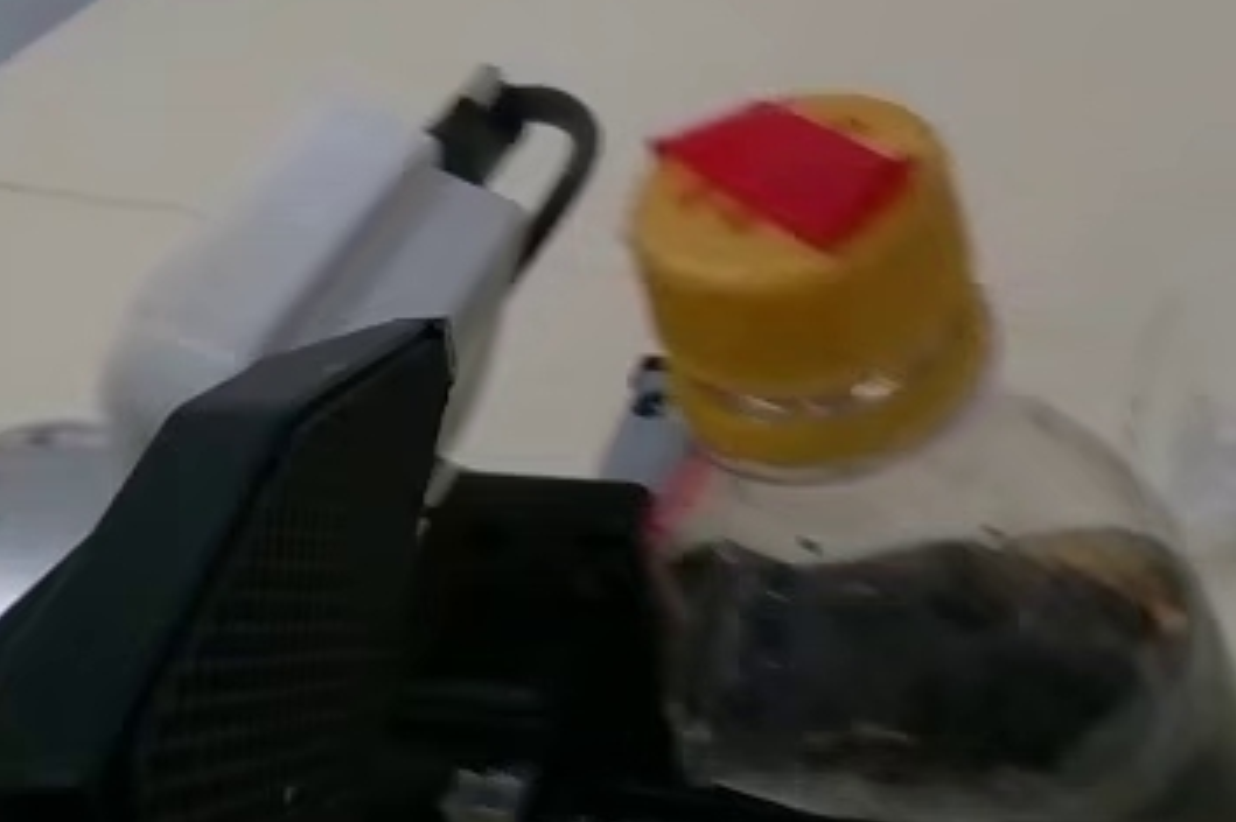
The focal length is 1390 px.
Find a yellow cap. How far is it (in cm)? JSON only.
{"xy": [807, 264], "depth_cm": 11.1}
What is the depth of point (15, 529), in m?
0.21
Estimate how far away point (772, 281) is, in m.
0.11
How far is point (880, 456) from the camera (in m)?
0.12
